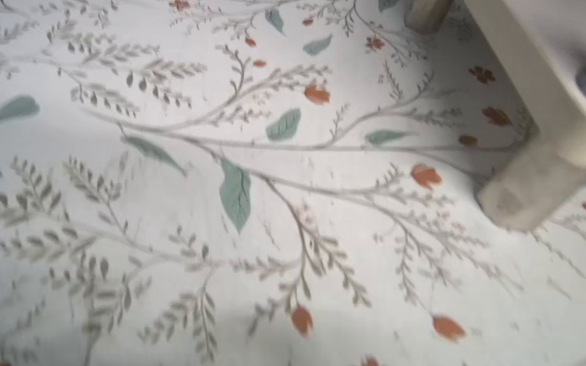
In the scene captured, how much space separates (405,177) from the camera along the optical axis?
8.03 inches

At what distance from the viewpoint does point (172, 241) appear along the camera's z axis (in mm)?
153

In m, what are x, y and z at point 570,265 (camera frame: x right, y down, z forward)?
(0.118, 0.034, 0.191)

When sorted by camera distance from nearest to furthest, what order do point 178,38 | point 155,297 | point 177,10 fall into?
point 155,297
point 178,38
point 177,10

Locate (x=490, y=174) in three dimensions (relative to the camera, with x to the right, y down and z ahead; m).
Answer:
(0.098, -0.004, 0.217)

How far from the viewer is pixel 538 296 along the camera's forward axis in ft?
0.583

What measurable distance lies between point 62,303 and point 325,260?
0.352 feet

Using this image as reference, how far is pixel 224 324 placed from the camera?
5.42 inches

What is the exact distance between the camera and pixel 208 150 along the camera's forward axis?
0.616ft

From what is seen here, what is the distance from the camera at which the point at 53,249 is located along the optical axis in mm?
138

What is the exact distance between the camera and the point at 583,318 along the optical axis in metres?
0.176

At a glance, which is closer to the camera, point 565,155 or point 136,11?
point 565,155

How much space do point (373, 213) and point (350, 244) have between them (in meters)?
0.022

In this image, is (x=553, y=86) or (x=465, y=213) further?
(x=465, y=213)

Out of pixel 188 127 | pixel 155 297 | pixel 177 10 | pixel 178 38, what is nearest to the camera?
pixel 155 297

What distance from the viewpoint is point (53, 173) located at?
0.522ft

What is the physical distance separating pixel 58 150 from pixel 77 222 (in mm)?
43

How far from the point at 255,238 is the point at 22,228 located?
3.98 inches

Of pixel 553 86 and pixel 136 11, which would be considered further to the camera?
pixel 136 11

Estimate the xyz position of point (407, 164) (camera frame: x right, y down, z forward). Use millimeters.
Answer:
(56, -9, 210)

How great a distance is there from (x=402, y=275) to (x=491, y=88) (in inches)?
6.02

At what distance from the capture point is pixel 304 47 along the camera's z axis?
0.260 meters

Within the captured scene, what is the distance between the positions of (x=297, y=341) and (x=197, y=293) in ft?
0.136
